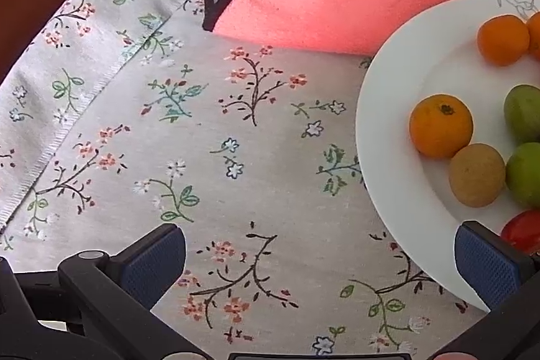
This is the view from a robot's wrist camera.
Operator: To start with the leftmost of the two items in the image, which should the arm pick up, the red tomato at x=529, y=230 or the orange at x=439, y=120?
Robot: the orange
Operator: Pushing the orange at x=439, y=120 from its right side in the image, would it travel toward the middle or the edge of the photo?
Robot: the middle
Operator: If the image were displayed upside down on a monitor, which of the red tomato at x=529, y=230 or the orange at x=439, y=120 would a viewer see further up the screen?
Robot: the red tomato
